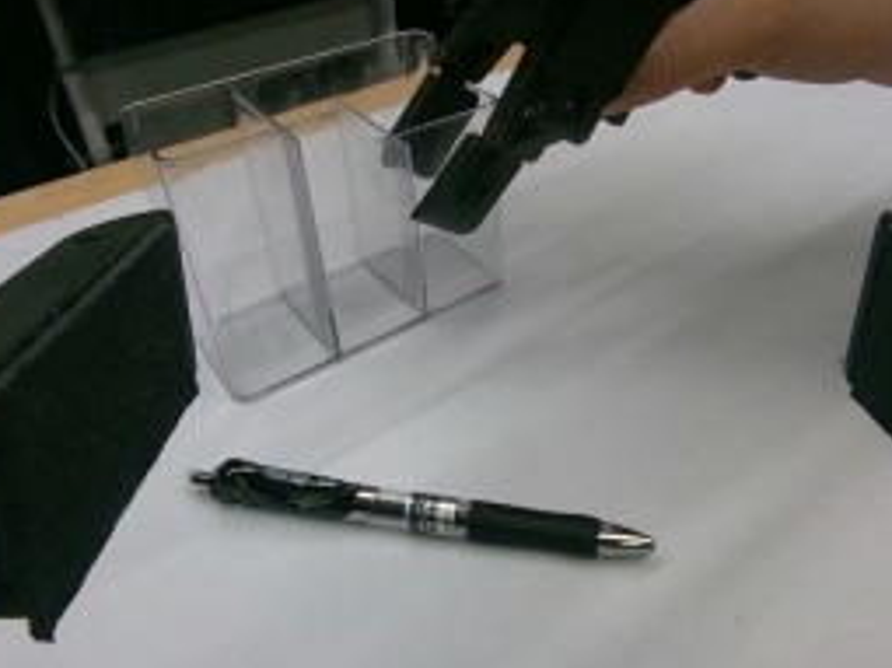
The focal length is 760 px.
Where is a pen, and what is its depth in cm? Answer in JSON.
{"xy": [250, 484], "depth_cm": 24.4}
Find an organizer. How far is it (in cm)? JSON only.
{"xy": [316, 267], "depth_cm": 28.1}
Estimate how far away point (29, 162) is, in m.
1.83
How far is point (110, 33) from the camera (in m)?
1.94
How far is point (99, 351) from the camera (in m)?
0.07
